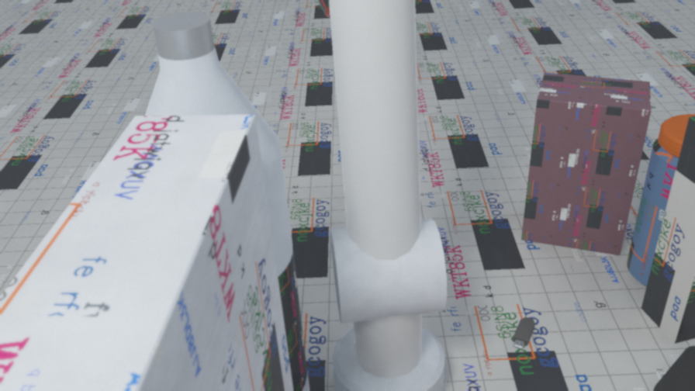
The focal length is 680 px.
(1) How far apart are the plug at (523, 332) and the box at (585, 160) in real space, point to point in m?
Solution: 0.169
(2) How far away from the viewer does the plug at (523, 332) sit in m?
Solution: 0.575
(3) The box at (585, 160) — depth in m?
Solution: 0.621
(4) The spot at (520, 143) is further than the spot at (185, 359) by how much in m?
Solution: 0.634
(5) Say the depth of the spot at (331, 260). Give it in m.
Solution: 0.680
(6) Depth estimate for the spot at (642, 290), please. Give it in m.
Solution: 0.620
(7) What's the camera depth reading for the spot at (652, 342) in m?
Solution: 0.567
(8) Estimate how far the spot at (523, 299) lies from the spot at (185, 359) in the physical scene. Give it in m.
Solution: 0.450
